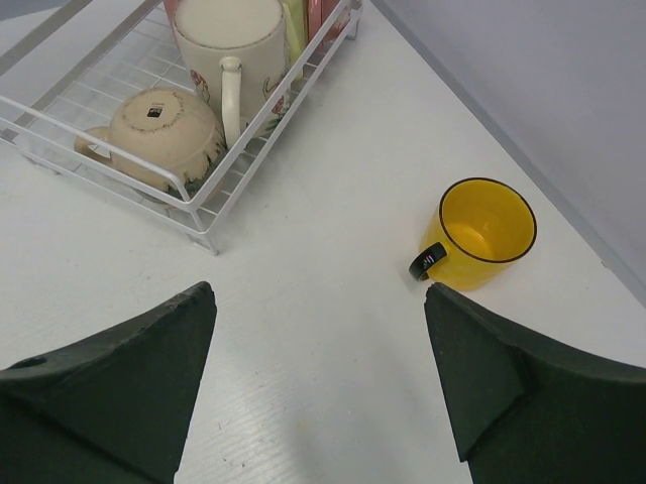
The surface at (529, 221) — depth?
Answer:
Around 35.6 cm.
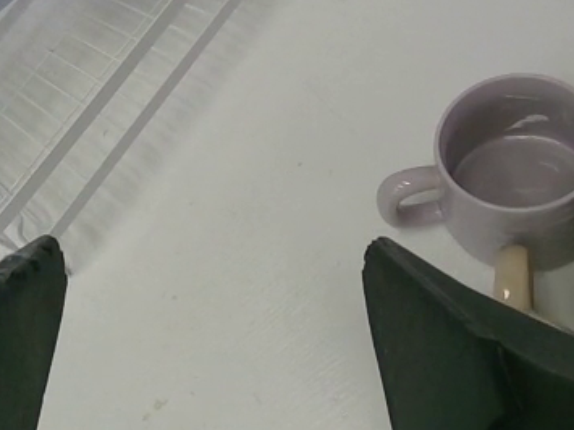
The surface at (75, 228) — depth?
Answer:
Around 56.0 cm.
